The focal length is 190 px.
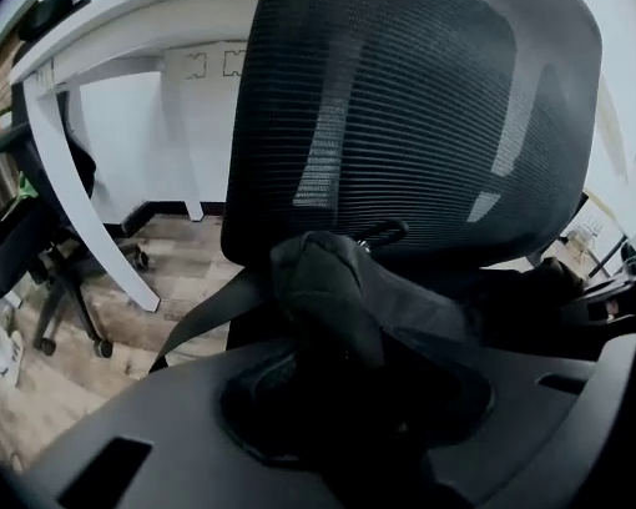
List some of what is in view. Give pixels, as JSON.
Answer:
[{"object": "bag", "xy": [323, 292]}]

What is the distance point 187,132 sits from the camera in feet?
1.959

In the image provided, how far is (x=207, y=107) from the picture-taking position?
1.758 ft

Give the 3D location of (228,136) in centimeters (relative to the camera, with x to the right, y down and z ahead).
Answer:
(-36.2, -44.6, 63.5)

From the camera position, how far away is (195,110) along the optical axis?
53.4 cm

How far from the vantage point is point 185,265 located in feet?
2.397

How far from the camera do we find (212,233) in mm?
844

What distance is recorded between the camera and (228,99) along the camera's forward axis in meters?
0.527

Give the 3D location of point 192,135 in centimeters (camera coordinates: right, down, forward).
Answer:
(-51.3, -45.1, 60.9)

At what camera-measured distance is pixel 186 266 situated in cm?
72.7

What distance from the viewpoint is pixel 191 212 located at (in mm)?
862
